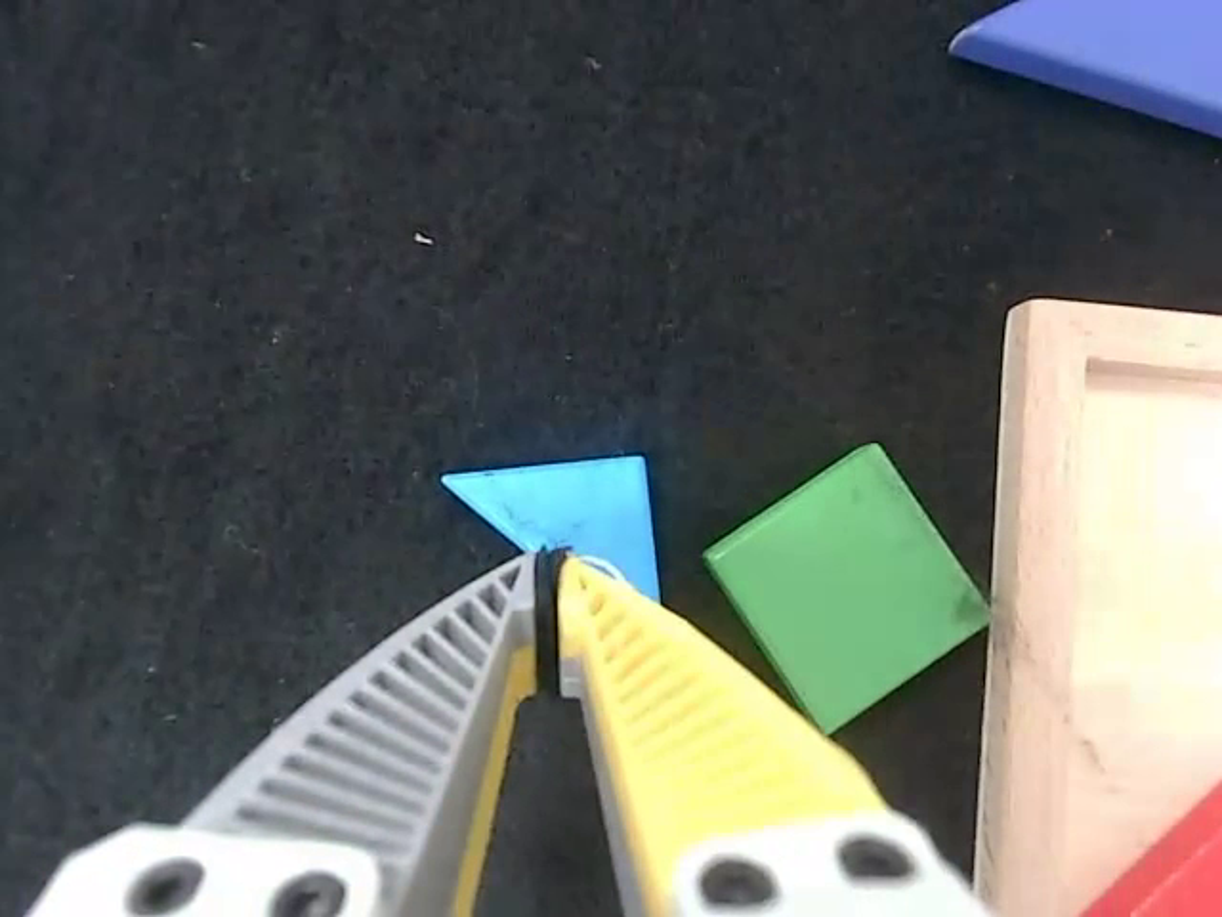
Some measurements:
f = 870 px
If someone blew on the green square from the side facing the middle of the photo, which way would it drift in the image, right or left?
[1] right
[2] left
1
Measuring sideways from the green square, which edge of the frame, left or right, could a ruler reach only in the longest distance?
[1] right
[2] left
2
